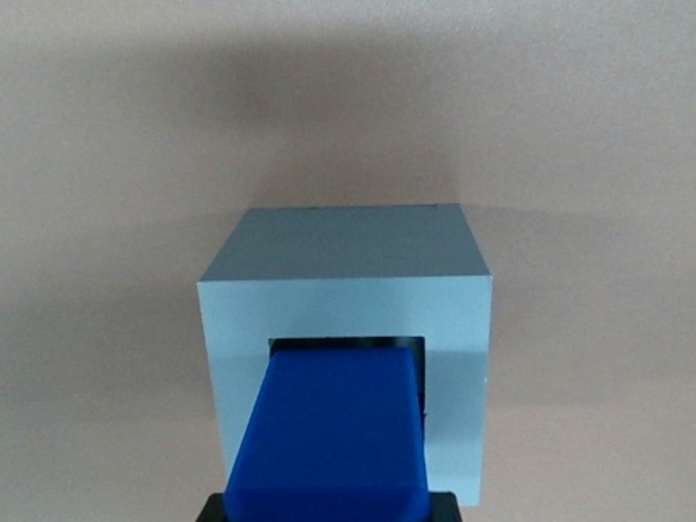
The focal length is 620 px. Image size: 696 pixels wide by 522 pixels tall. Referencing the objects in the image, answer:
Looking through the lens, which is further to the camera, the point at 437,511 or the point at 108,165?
the point at 108,165

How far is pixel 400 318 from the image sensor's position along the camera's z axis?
0.189m

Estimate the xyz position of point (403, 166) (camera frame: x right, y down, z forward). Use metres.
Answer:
(0.023, -0.038, 0.253)

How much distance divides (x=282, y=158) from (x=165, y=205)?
0.054 metres

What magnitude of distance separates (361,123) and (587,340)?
141mm

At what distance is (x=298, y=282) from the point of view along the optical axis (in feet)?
0.612

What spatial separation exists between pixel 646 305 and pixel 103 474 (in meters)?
0.278

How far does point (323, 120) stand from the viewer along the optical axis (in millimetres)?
248

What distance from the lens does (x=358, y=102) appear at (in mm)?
245

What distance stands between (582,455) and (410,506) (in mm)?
203

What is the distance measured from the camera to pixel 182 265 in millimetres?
273

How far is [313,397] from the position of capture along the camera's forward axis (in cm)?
17.2

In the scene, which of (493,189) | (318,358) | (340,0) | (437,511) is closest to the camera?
(437,511)

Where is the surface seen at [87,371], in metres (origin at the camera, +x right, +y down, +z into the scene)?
(-0.122, 0.052, 0.295)

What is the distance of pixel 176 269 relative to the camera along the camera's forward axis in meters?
0.274

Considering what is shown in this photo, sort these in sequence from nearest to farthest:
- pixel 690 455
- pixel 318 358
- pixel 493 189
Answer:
pixel 318 358
pixel 493 189
pixel 690 455

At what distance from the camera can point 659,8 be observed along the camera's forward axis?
22.7cm

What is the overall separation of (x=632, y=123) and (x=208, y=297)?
17.6 centimetres

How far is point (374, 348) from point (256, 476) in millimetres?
65

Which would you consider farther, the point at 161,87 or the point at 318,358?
the point at 161,87

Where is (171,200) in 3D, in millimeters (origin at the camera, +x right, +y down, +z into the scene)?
(-73, -25, 263)

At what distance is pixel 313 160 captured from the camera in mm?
254

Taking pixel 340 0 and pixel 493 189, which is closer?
pixel 340 0
